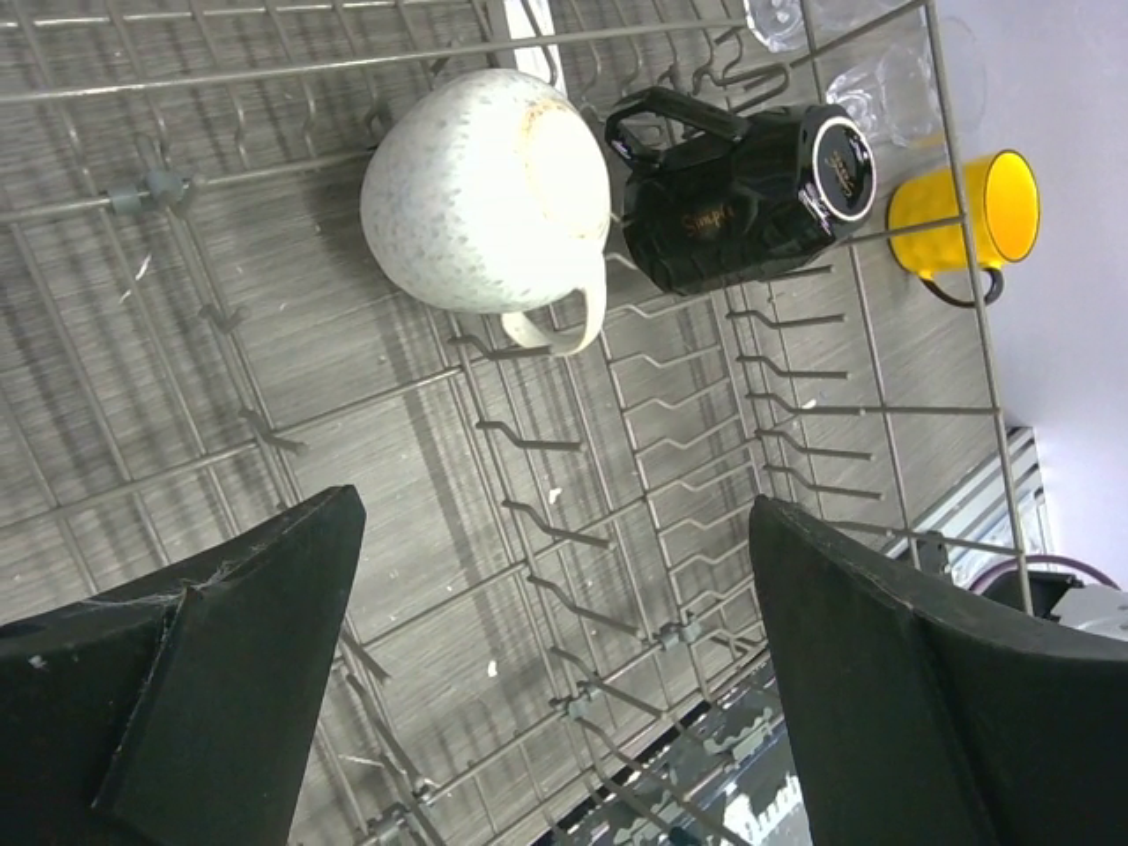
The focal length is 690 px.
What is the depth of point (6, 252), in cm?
27.4
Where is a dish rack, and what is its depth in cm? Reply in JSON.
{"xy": [214, 356], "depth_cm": 31.6}
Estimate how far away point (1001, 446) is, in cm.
39.1
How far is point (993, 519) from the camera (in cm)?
70.7
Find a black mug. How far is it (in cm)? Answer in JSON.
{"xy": [730, 207], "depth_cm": 32.7}
